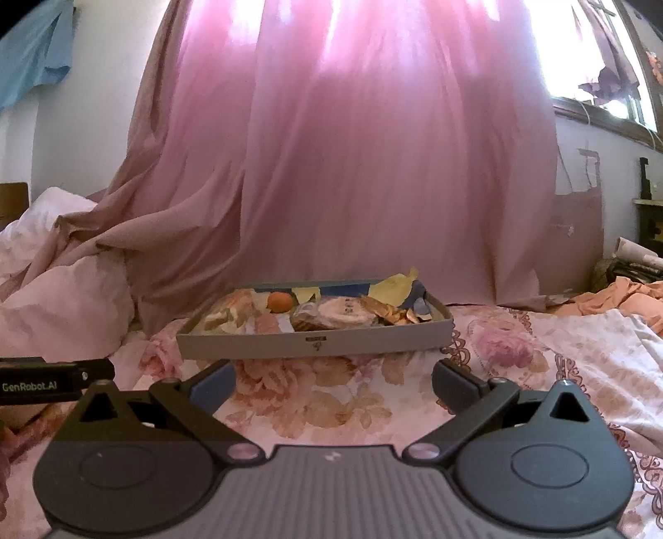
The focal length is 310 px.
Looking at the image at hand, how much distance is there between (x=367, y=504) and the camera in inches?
1.64

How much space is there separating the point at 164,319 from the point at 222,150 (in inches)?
14.86

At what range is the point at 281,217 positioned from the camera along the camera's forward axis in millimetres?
643

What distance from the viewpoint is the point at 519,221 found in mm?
597

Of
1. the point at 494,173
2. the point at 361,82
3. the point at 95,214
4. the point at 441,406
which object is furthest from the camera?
the point at 494,173

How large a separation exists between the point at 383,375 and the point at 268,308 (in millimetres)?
196

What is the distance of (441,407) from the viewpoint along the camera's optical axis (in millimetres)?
335

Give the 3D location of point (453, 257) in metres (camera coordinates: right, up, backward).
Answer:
(0.274, 0.071, -0.665)

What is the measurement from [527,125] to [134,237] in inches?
33.23

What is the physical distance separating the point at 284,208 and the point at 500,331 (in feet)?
1.599

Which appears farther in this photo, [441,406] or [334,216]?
[334,216]

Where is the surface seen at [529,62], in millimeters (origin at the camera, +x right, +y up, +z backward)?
(467, 539, -468)

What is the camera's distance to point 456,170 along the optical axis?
0.600 metres

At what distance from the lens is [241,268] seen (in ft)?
2.023

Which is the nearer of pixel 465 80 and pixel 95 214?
pixel 95 214

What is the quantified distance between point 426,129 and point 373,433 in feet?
1.846

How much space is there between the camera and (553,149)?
53.4cm

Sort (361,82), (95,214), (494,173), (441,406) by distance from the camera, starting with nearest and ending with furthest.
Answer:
1. (441,406)
2. (95,214)
3. (361,82)
4. (494,173)

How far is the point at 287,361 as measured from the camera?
382 mm

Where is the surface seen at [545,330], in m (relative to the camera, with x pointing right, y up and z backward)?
(0.371, -0.074, -0.444)

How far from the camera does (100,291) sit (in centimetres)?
40.5

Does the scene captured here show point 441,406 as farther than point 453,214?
No

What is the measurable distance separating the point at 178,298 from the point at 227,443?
0.564m
